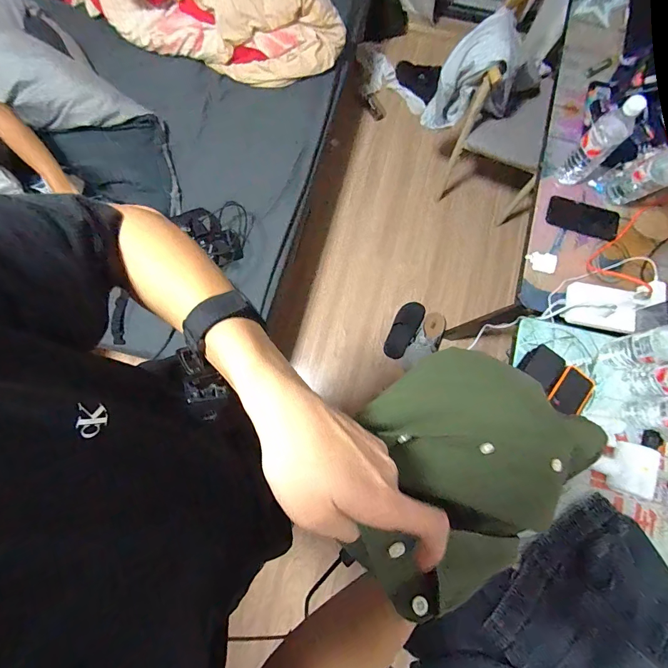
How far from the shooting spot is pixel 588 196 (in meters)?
0.892

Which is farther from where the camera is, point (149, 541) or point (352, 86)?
point (352, 86)

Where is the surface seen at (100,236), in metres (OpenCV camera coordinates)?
(-0.180, -0.075, 0.289)

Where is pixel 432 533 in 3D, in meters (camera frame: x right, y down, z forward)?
(0.063, 0.127, 0.239)

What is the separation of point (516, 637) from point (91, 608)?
0.749 meters

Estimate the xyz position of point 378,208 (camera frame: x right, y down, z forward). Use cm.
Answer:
(19.8, -56.2, 168.1)

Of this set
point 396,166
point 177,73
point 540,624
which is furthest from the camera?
point 396,166

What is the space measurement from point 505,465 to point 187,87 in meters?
1.529

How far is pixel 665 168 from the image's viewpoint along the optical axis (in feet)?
2.459

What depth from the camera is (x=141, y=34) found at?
1.274 meters

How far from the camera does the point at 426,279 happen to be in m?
1.545

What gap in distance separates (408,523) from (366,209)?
1.614 meters

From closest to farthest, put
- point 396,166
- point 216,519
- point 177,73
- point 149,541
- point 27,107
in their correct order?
point 149,541
point 216,519
point 27,107
point 177,73
point 396,166

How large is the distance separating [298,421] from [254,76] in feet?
4.598

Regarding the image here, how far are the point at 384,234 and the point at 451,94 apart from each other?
0.580 metres

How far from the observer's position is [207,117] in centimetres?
130.1

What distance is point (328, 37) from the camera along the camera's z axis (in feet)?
4.060

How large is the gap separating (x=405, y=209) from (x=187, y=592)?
1.610 m

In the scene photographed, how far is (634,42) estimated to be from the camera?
37.53 inches

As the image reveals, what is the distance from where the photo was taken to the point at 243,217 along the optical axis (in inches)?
46.30

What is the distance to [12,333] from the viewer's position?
21.0 centimetres

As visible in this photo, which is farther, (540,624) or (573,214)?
(573,214)

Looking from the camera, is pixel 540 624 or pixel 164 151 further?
pixel 164 151
